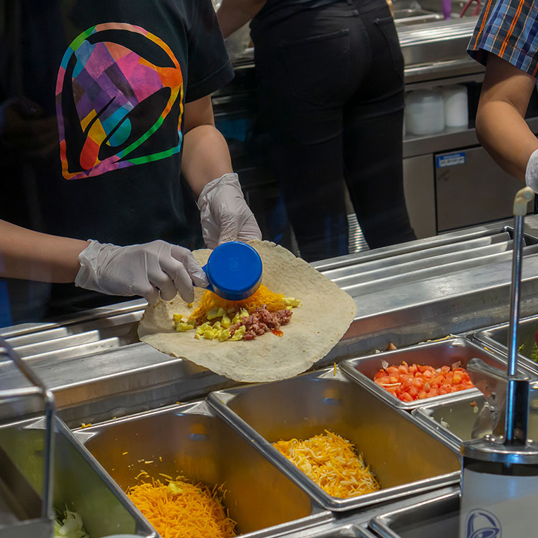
Operator: At what distance from the camera does the white latex glove at x=140, y=271 appear?
Robot: about 5.8 feet
Operator: Estimate the distance from the camera to the surface at x=18, y=120.
Robot: about 6.5 feet
Operator: Between the stainless steel food pan at x=203, y=465 and the surface at x=195, y=127, how much farther out is the latter?
Robot: about 1.9 feet
Operator: I need the actual distance from the surface at x=18, y=120 to the white latex glove at x=140, y=271, not the on-screen one.
Robot: about 1.2 feet
Operator: what is distance of the flour tortilla at x=266, y=347 to the camera
Robot: about 5.7 feet
Operator: What distance separates the surface at x=60, y=334 from the camera?
Robot: about 5.7 feet
